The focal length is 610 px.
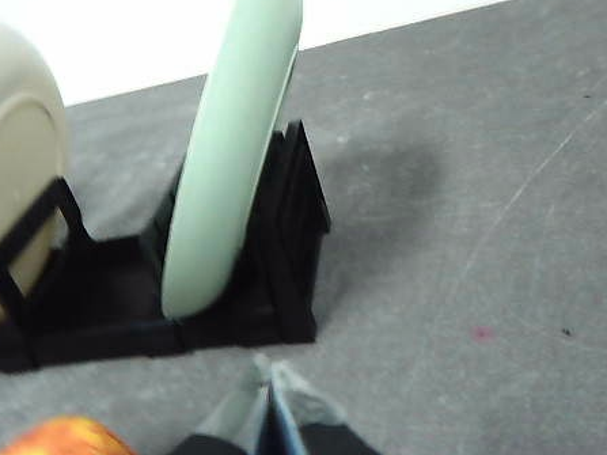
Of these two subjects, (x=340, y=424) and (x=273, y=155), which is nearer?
(x=340, y=424)

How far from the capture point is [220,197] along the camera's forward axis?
249 millimetres

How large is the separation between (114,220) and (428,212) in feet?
0.885

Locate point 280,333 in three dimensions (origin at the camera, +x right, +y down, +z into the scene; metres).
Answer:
(-0.012, 0.058, 0.329)

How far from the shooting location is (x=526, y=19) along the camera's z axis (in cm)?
63.3

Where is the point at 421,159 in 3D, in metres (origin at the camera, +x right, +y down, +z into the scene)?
(0.087, -0.050, 0.459)

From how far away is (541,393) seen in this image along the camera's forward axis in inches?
10.38

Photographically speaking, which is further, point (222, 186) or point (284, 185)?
point (284, 185)

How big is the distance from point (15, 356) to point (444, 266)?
0.263 m

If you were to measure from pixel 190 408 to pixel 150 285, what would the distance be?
12.1 cm

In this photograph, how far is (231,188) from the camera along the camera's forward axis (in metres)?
0.251

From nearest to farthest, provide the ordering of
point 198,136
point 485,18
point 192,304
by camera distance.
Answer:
point 198,136 < point 192,304 < point 485,18

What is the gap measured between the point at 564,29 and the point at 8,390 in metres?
0.550

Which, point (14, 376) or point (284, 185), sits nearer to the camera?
point (284, 185)

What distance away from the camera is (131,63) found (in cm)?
80.2

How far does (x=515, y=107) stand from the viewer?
0.486 metres

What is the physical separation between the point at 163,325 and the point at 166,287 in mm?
78

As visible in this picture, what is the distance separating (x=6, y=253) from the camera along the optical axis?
13.92 inches

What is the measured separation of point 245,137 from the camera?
0.248 meters

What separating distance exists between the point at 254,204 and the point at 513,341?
13.8 centimetres

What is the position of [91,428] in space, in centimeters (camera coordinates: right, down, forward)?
(-8.2, 7.8, 23.1)

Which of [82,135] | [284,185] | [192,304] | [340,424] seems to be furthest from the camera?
[82,135]

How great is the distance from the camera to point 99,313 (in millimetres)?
397
